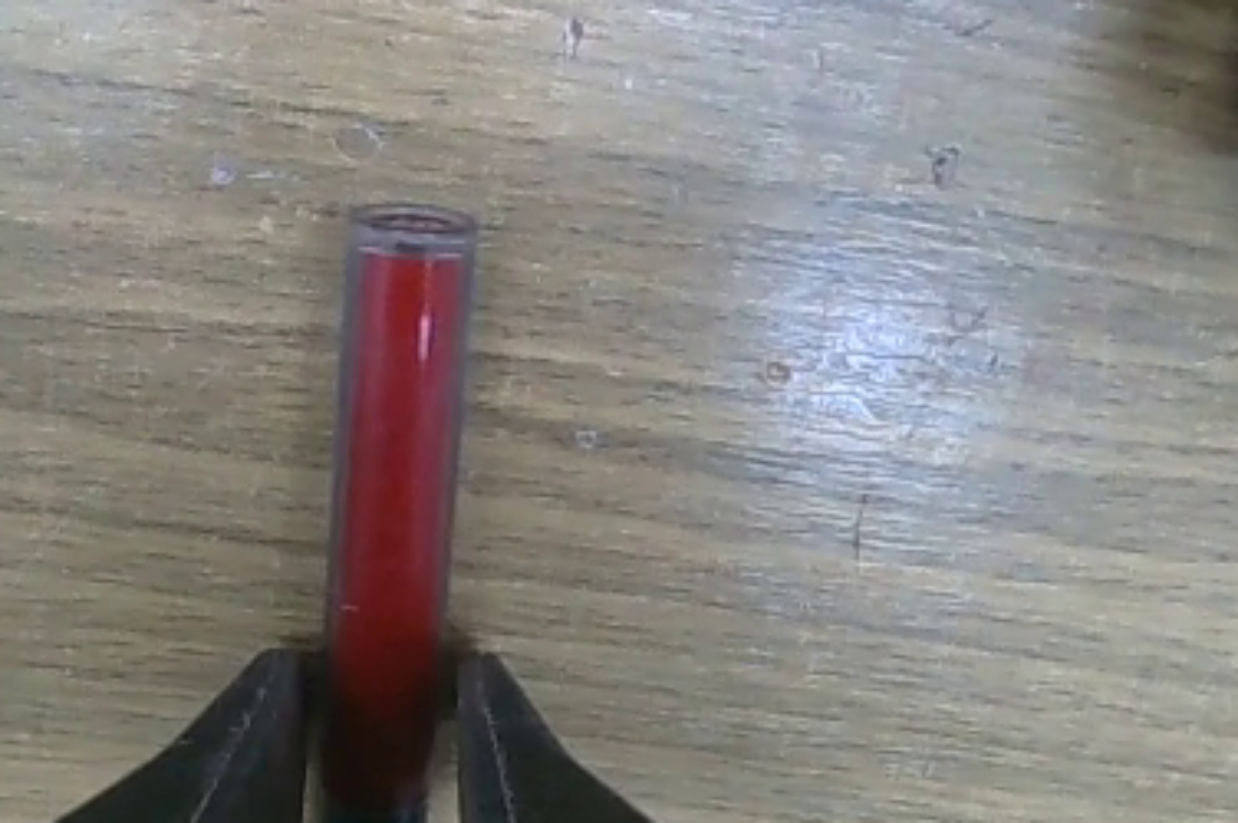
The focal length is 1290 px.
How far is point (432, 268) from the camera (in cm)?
12.4
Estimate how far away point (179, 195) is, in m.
0.128
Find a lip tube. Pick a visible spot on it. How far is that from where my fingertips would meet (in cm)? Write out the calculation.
Where the fingertips would meet: pixel (377, 688), depth ≈ 14.9 cm
Lip tube: pixel (406, 255), depth ≈ 12.4 cm
Ahead = object depth - fingertip depth = 12.4 - 14.9 = -2.5 cm
Right of the fingertips ≈ 0.4 cm
Down from the fingertips ≈ -4.5 cm
Distance = √(ahead² + right² + down²) = √((-2.5)² + 0.4² + (-4.5)²) = 5.2 cm
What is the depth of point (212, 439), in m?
0.139
